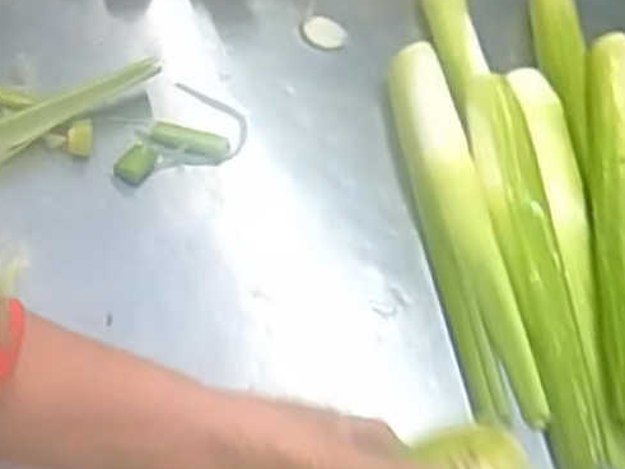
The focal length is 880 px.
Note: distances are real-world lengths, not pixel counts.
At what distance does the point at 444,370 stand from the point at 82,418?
283mm

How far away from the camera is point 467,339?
620mm

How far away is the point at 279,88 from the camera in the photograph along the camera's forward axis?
697 millimetres

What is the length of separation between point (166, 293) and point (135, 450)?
0.195 metres

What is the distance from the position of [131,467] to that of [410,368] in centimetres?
24.0

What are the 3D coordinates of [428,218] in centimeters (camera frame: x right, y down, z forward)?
(7.2, -1.1, 64.5)

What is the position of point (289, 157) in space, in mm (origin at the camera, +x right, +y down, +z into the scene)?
(-20, -56, 667)

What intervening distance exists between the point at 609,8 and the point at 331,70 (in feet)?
0.804

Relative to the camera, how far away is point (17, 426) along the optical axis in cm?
37.0

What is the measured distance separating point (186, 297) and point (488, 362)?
19.4cm

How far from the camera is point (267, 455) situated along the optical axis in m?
0.411

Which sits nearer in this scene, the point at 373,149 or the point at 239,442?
the point at 239,442

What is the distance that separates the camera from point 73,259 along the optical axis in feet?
1.874

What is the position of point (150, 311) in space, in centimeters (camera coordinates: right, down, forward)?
(-10.5, 5.0, 56.8)

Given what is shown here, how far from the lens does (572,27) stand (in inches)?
28.74

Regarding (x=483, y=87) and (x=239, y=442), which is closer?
(x=239, y=442)

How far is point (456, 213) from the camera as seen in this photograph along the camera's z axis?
63.4cm

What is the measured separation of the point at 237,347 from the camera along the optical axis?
57.4cm

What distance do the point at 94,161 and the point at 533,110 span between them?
30.9 centimetres

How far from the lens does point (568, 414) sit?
581mm
